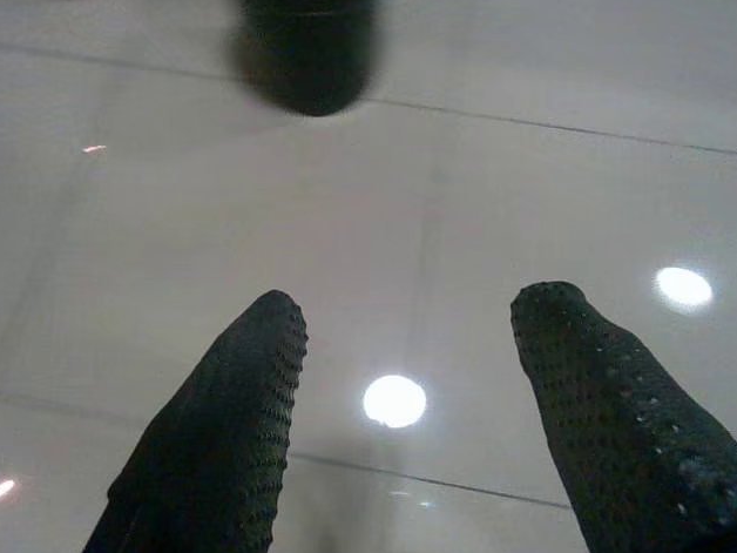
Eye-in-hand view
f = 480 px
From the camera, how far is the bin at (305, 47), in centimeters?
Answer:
approximately 75.3 centimeters
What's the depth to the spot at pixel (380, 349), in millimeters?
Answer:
approximately 717 millimeters
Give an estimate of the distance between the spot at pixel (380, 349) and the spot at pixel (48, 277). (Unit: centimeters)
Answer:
approximately 56.7 centimeters
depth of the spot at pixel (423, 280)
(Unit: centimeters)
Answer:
approximately 75.6 centimeters
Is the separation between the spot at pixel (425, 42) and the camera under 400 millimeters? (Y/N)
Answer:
N
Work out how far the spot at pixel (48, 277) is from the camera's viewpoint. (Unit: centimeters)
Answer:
approximately 79.4 centimeters
